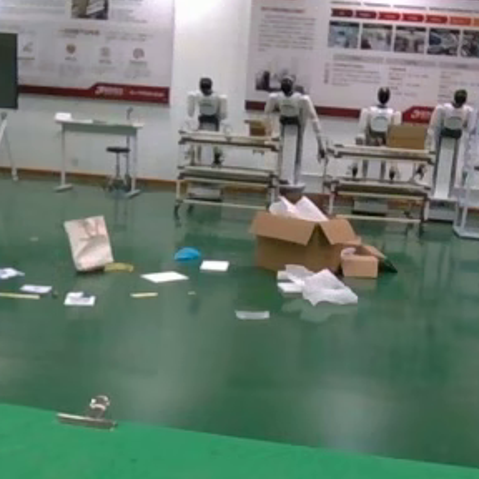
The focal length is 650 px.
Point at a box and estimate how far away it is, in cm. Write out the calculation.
Pixel: (288, 240)
Opposite edges: (257, 240), (345, 247)
Size in pixels = √((345 - 257)² + (247 - 240)²) = 88 px
True size ≈ 58.4 cm
Depth = focal length × true size / size in pixels = 650 × 58.4 / 88 = 431.4 cm
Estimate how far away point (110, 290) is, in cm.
376.0
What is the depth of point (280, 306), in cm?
371.1
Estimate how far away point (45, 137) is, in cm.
689.3
